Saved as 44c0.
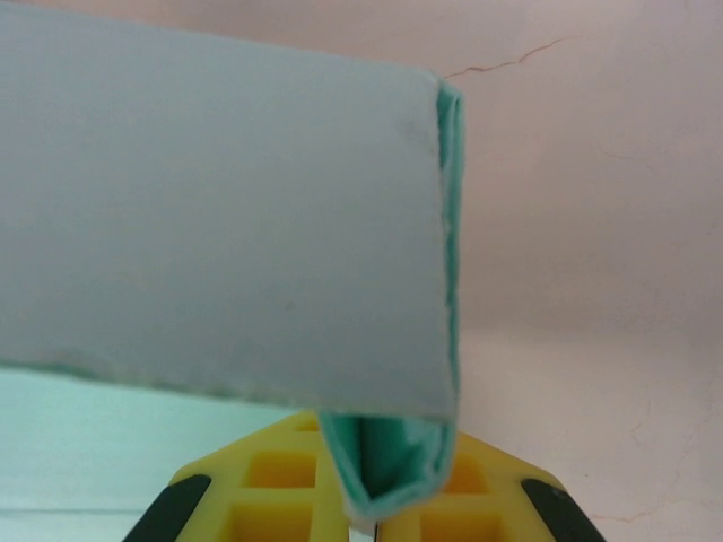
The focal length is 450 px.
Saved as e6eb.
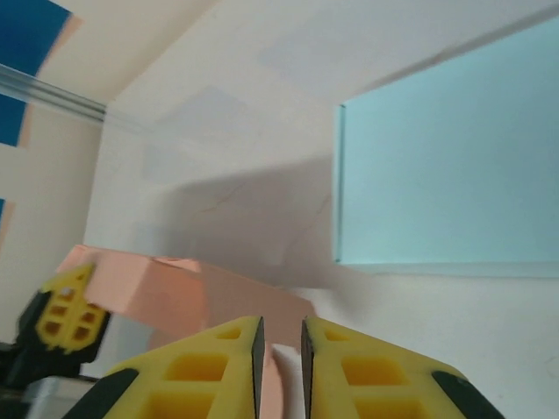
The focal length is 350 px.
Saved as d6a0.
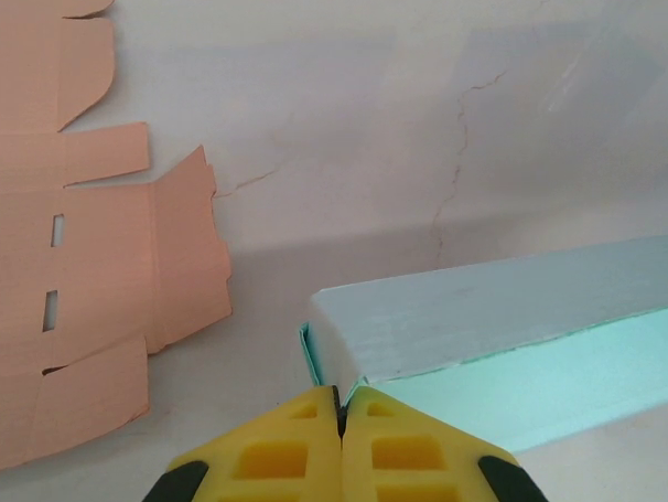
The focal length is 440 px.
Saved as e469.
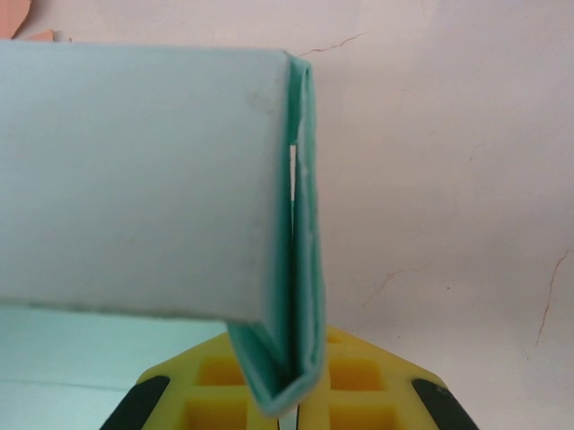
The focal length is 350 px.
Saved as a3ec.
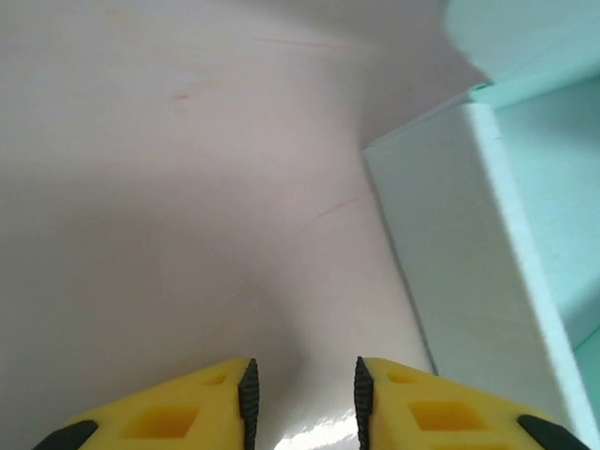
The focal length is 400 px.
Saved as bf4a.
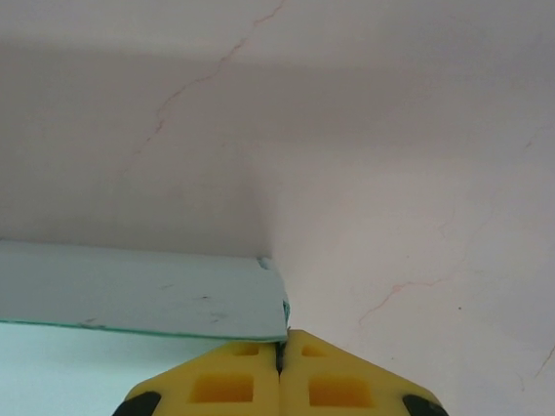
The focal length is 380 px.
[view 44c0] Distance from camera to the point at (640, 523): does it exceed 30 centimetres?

Nope.

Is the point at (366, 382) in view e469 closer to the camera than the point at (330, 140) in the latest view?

Yep.

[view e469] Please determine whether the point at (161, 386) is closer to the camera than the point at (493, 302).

Yep.

